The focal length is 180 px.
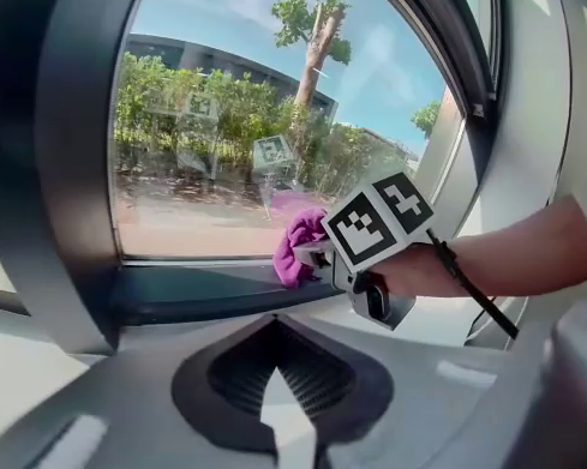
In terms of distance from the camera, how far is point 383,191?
0.151 meters

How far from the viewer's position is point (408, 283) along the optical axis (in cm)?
17.9

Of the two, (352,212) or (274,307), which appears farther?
(274,307)

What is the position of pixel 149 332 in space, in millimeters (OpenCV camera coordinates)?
(-184, 133, 178)

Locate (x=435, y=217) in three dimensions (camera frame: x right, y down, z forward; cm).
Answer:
(13.8, -1.5, 15.6)

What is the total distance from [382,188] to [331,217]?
5.7 centimetres

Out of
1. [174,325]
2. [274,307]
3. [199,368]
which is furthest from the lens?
[274,307]

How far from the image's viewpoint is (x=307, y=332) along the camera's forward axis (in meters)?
0.087

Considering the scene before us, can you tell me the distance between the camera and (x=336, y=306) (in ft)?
1.170

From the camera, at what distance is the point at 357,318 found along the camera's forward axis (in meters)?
0.343

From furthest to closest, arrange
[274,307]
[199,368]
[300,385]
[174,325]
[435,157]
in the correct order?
[435,157]
[274,307]
[174,325]
[300,385]
[199,368]

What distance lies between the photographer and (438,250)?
6.07 inches

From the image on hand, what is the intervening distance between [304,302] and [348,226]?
21.2cm

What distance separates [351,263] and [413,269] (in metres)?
0.067

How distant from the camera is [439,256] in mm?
153

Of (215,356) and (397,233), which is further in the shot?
(397,233)

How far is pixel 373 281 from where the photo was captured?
0.203m

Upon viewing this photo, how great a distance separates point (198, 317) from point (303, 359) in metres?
0.200

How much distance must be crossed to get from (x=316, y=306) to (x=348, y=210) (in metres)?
0.231

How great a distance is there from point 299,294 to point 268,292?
6.6 centimetres

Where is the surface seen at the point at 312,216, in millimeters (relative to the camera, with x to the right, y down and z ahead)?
(31, -29, 289)

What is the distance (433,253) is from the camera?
15.8cm
